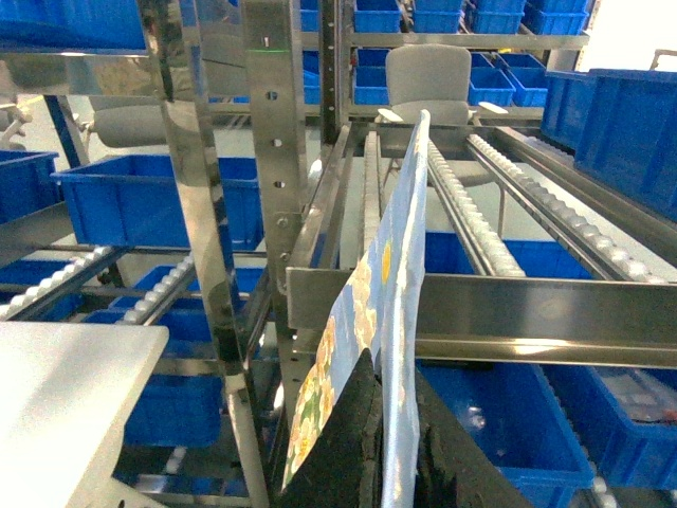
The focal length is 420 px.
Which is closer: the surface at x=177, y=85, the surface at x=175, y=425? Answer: the surface at x=177, y=85
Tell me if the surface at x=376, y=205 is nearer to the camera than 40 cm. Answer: no
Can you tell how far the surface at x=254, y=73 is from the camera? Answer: 41.7 cm
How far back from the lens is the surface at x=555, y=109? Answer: 106.6 cm
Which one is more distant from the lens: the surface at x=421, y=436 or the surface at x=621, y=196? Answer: the surface at x=621, y=196
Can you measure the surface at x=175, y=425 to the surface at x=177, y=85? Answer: 76.7 cm
